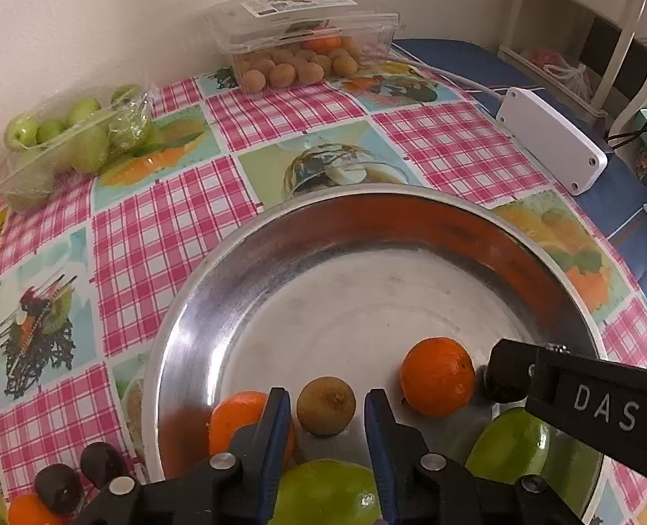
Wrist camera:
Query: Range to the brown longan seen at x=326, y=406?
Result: 135 mm.
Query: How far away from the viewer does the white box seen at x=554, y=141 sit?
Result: 249 mm.
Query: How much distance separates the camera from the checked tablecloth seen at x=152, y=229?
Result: 218 mm.
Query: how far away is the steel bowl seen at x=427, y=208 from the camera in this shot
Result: 191 mm.
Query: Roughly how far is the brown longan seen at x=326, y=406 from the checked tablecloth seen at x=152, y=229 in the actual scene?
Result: 172 mm.
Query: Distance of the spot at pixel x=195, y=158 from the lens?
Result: 255 mm.
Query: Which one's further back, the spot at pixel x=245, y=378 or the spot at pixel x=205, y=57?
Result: The spot at pixel x=205, y=57.
